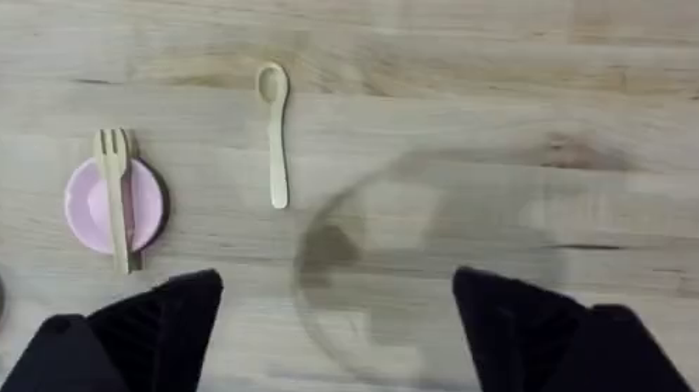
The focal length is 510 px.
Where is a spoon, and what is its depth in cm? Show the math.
Location: (272, 75)
Edges: (272, 62), (272, 205)
Size in the image = 205 − 62 = 143 px
Real size ≈ 10.9 cm
Distance = focal length × real size ÷ size in the image = 510 × 10.9 ÷ 143 = 38.9 cm
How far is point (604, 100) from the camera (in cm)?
38.0
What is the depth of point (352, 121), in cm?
39.4
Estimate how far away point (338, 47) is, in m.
0.39
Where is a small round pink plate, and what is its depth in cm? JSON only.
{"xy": [87, 190], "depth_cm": 40.8}
